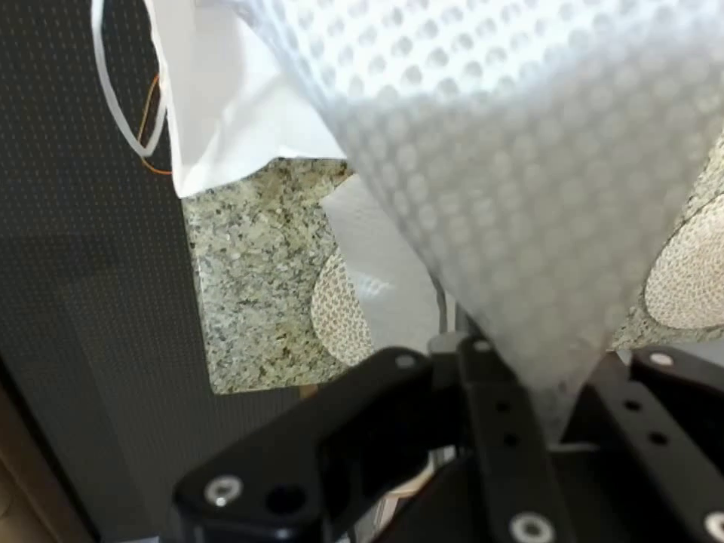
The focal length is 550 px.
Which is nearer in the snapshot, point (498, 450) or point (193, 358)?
point (498, 450)

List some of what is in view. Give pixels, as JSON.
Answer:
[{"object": "bag", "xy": [237, 112]}, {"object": "towel", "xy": [516, 182]}]

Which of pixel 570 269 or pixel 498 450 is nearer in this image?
pixel 498 450

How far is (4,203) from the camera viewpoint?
154.3cm

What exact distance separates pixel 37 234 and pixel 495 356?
1774 millimetres

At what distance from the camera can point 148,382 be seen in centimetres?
212.4

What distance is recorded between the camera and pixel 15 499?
203.0 centimetres

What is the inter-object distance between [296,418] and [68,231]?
173.8cm

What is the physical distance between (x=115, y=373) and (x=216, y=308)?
1.519 m

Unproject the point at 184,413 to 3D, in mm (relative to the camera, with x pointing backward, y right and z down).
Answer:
(-2292, -715, 576)

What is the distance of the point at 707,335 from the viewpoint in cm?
103.6

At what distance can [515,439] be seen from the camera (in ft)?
0.291

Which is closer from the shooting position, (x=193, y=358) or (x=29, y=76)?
(x=29, y=76)

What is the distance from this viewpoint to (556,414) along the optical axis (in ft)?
0.391

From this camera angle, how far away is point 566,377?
11.9cm

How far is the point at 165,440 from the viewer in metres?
2.394

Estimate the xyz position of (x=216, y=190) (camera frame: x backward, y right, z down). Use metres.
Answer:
(-0.627, -0.161, -0.090)

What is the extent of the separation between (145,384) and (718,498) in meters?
2.261
